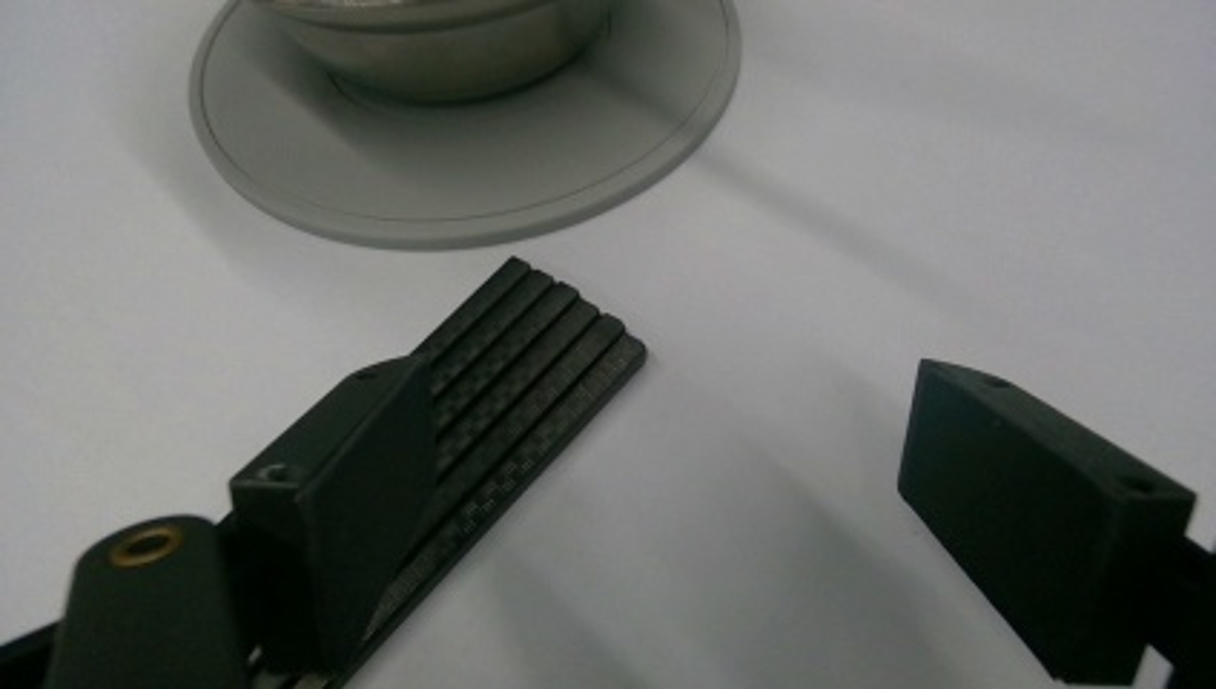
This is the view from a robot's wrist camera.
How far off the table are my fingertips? About 1.6cm
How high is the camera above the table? About 11.7cm
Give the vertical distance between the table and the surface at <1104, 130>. About 0.0cm
